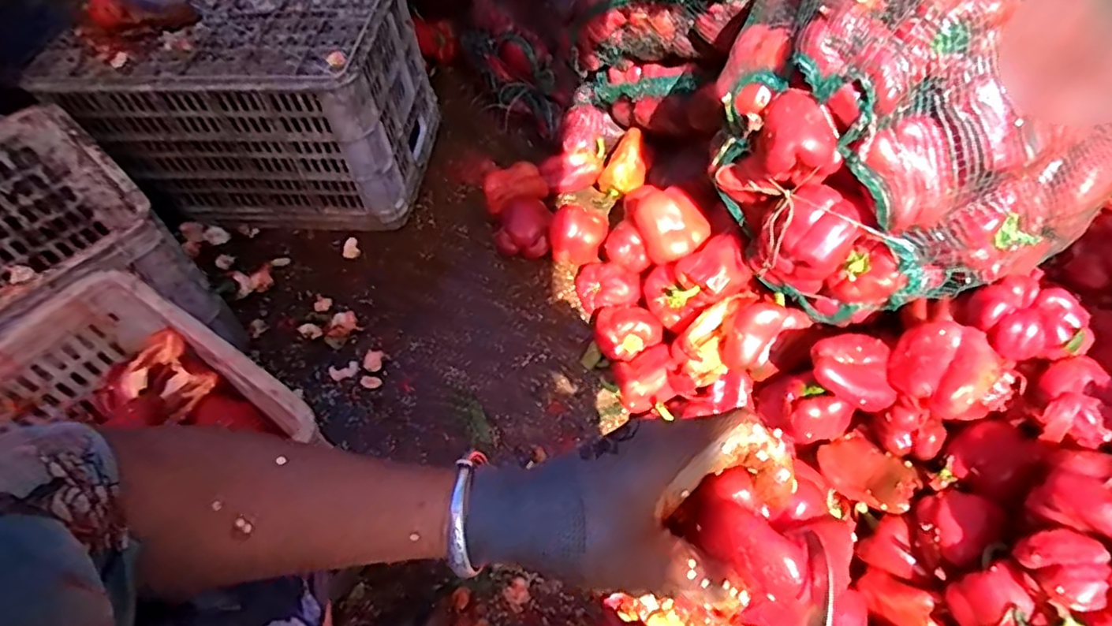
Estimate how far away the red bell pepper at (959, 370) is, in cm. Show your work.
Edges: (887, 373), (1016, 374)
Real size ≈ 13.1 cm
Size in the image = √((1016 − 887)² + (374 − 373)²) = 129 px
Focal length ≈ 620 px
Distance from the camera = focal length × real size ÷ size in the image = 620 × 13.1 ÷ 129 = 63.0 cm
